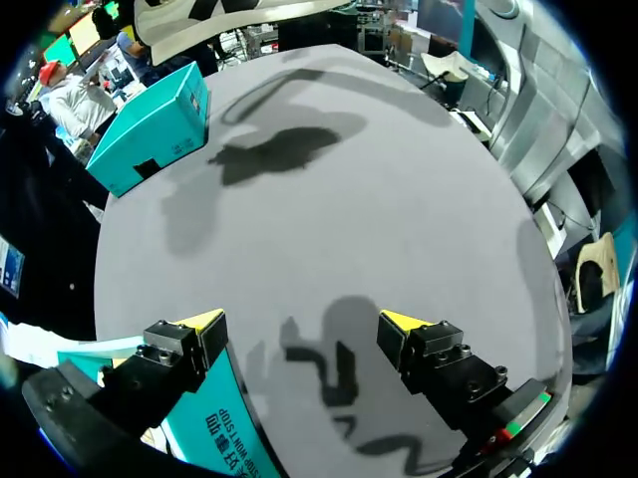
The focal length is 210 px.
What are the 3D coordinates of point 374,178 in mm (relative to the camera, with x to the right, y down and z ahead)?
(99, -95, 318)

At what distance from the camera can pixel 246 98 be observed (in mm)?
475

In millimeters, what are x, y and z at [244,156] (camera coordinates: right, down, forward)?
(-128, -154, 364)

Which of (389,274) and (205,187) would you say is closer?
(389,274)

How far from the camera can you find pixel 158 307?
0.839 feet

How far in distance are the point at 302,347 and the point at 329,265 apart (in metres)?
0.108

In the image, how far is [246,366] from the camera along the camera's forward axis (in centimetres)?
21.9

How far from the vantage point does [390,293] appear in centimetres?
24.5

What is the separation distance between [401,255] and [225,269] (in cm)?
24.0

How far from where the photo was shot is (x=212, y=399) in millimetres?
193

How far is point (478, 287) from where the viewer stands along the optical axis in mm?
230

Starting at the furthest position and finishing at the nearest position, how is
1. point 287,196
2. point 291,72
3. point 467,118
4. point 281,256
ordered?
point 467,118, point 291,72, point 287,196, point 281,256

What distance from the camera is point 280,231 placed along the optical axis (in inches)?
11.49

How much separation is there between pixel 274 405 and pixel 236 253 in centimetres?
21.3

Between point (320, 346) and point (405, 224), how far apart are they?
19.9 centimetres

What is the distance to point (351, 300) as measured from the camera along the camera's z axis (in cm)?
24.6

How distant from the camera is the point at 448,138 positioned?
1.158 feet

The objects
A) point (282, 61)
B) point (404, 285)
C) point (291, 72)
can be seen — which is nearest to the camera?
point (404, 285)

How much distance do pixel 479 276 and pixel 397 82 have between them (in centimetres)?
57.6

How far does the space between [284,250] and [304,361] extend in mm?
146

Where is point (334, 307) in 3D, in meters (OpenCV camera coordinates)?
(0.026, 0.083, 0.244)

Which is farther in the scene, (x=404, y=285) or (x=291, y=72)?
(x=291, y=72)

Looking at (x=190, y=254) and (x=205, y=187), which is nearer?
(x=190, y=254)
